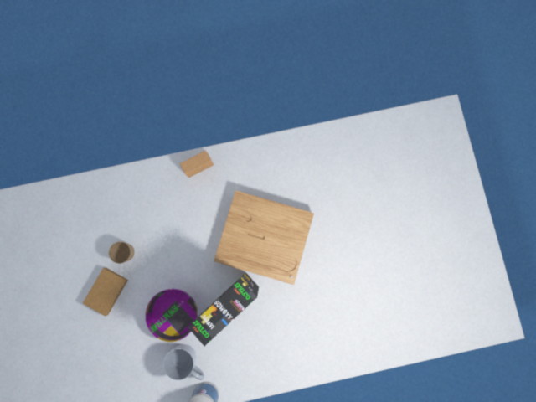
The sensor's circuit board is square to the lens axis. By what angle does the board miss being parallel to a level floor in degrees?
6 deg
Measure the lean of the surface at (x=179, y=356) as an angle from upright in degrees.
90 deg
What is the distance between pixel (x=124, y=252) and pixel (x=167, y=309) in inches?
7 inches
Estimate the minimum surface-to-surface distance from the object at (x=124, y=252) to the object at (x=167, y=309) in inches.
4 inches
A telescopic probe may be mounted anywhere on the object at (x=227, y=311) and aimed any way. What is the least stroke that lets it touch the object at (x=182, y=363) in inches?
3 inches
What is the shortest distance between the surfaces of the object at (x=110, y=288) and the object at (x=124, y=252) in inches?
1 inch
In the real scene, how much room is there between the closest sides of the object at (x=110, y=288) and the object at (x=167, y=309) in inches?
3 inches
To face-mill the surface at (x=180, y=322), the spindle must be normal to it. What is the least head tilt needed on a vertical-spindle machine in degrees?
0 deg
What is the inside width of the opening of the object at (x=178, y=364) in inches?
3 inches
